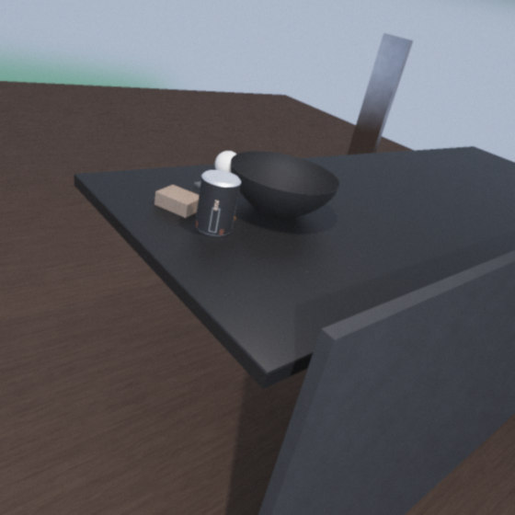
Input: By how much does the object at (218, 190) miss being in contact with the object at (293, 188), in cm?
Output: 3.8
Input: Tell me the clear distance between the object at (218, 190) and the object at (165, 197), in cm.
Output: 2.5
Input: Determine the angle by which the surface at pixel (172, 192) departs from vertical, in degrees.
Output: 89
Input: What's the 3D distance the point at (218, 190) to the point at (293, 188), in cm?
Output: 31.8
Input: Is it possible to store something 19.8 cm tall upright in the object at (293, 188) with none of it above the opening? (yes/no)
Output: no
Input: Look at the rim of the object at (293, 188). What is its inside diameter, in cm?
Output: 24.2
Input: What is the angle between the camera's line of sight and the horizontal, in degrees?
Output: 29
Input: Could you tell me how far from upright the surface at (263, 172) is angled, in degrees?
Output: 38
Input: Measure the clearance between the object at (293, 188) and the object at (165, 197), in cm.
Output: 7.5
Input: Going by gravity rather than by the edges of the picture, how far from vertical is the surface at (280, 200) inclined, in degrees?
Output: 25
